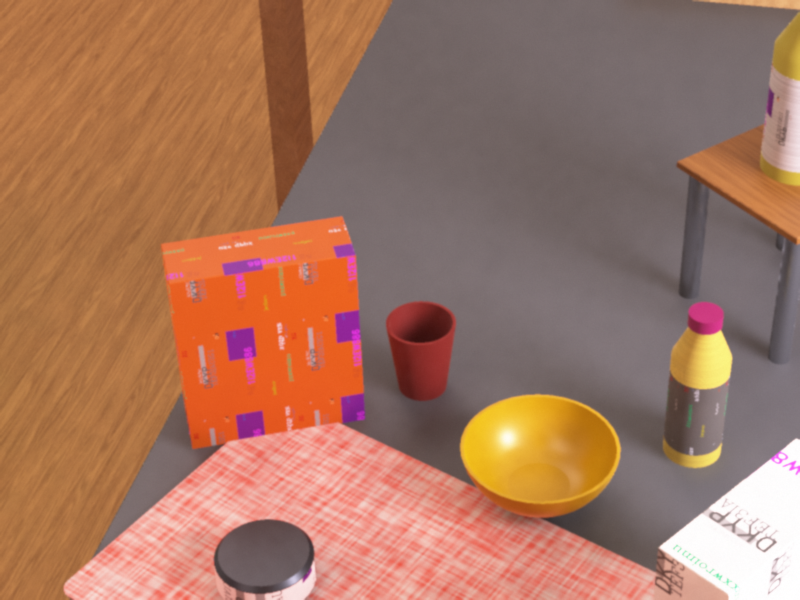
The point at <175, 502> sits 4.8 ft from the camera.
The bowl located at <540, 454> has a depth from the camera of 4.9 ft.
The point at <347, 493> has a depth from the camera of 4.8 ft.
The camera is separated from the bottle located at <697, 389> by 4.7 ft.
